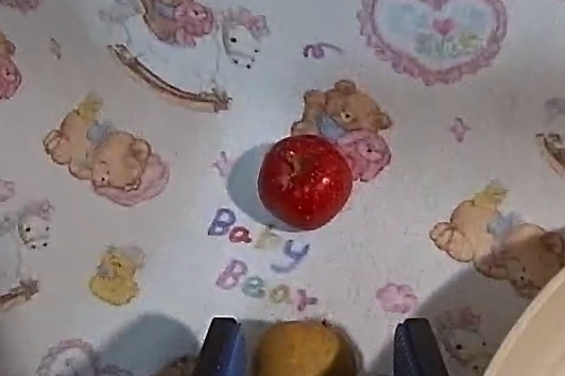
> Is the 6 cm opening of the gripper too small for the small red fruit at (306,181)? Answer yes or no.
no
> With respect to the small red fruit at (306,181), does the small tan fruit at (306,366) appear down or up in the frame?
down
